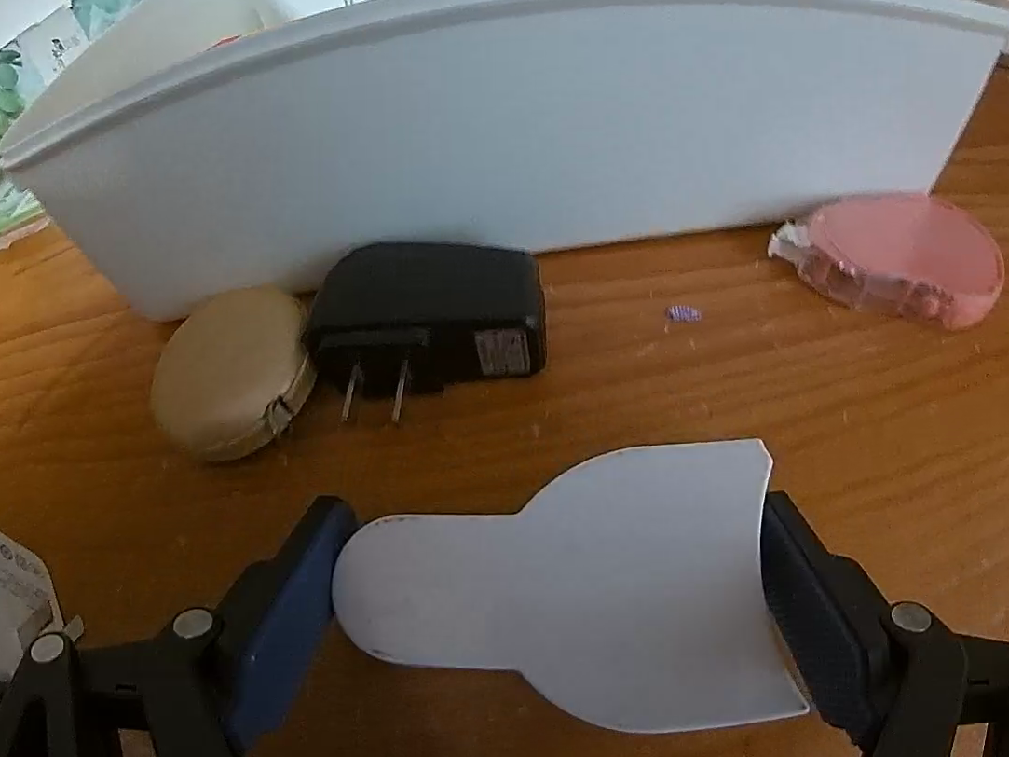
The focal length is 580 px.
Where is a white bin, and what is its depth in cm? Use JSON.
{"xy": [573, 54], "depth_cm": 11.6}
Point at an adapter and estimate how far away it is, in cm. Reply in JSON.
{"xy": [402, 320], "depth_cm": 13.1}
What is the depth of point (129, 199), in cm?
12.1
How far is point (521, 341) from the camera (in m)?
0.137
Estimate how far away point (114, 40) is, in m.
0.153
